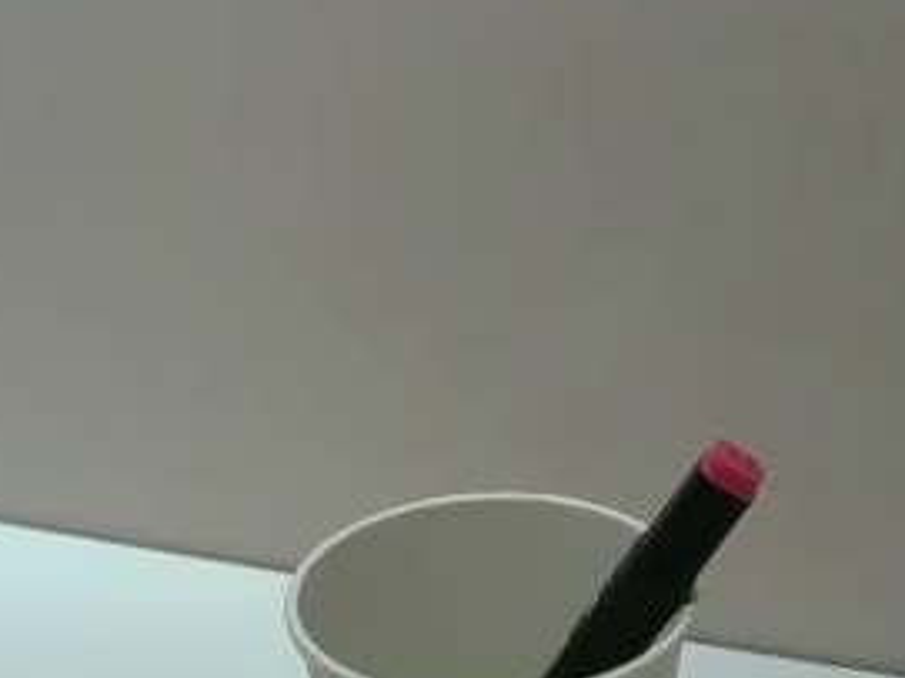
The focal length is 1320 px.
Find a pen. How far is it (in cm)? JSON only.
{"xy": [652, 582], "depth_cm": 26.7}
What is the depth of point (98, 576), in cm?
49.1
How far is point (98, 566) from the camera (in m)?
0.50
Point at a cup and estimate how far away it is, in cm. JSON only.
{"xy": [429, 609], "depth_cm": 31.4}
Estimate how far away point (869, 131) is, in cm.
37.6
